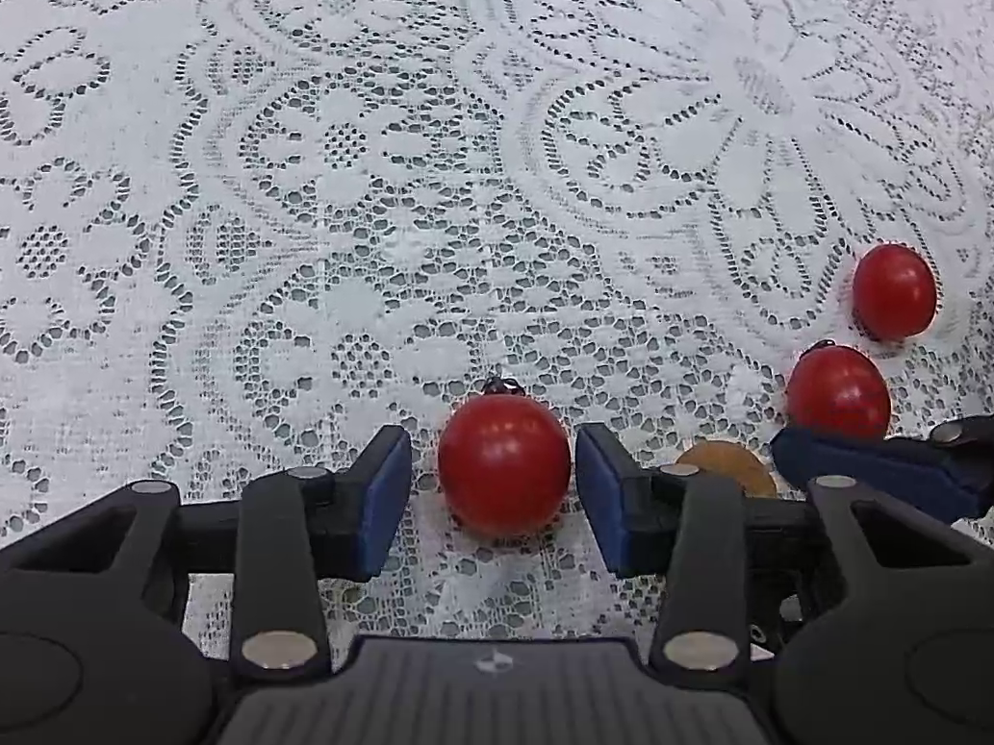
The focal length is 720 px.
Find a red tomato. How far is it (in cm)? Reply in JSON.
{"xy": [501, 455], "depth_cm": 15.0}
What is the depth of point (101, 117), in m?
0.205
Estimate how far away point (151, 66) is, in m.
0.221
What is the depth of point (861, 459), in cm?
14.7
